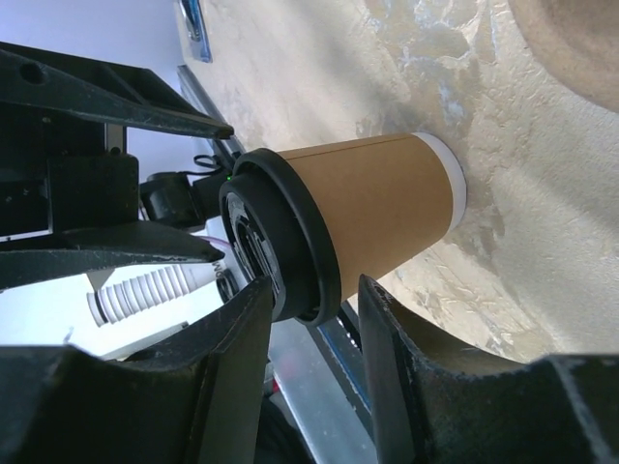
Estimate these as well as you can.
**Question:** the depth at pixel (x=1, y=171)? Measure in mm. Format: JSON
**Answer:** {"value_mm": 176}

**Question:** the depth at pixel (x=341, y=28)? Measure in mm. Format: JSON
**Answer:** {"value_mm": 241}

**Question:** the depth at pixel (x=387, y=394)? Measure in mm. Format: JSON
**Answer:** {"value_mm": 84}

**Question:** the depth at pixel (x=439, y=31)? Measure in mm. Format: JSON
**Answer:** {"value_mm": 177}

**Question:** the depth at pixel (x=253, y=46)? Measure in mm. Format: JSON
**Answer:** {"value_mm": 375}

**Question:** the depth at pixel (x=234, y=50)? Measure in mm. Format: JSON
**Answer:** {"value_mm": 426}

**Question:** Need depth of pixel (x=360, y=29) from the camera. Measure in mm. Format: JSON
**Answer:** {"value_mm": 226}

